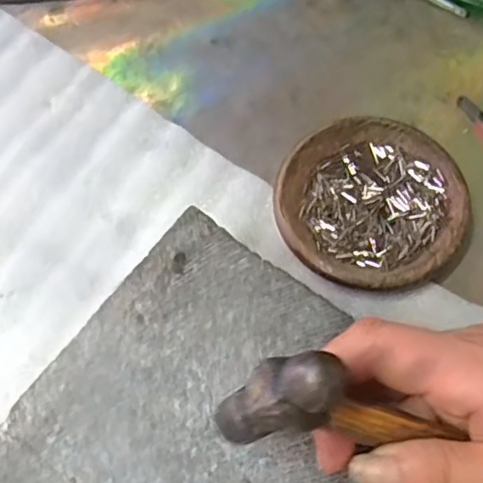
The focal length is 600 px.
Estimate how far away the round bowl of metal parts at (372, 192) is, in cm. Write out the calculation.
Opposite edges: (273, 203), (471, 204)
Actual span ≈ 11.7 cm
Apparent span = √((471 - 273)² + (204 - 203)²) = 198 px
Distance from the camera = focal length · actual span / apparent span = 600 · 11.7 / 198 = 35.5 cm
